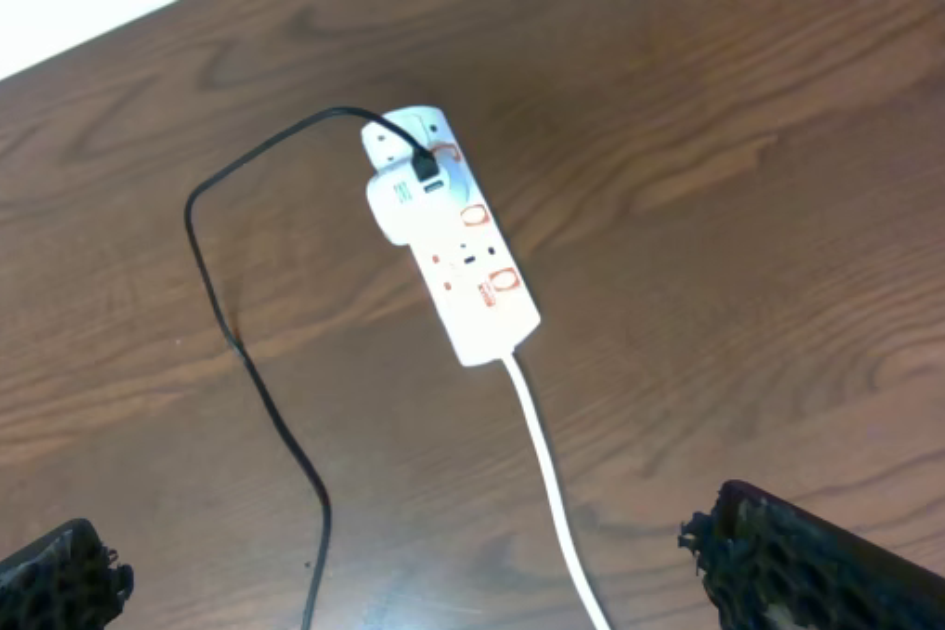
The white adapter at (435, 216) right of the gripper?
Yep.

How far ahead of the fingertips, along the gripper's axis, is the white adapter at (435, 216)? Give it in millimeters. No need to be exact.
Approximately 359 mm.

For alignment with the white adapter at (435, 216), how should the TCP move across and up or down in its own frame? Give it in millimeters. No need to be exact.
Right 33 mm, down 34 mm.

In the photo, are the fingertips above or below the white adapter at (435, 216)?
Below.

